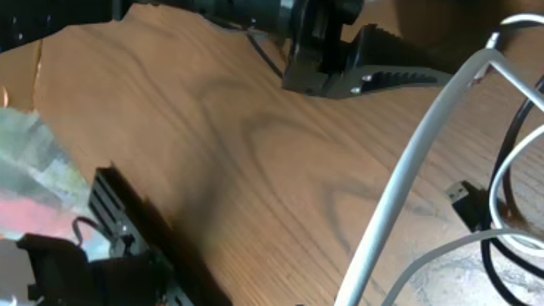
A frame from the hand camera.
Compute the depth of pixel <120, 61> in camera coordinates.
approx. 650mm
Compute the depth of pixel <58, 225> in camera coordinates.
approx. 1092mm
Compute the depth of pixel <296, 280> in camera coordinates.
approx. 393mm
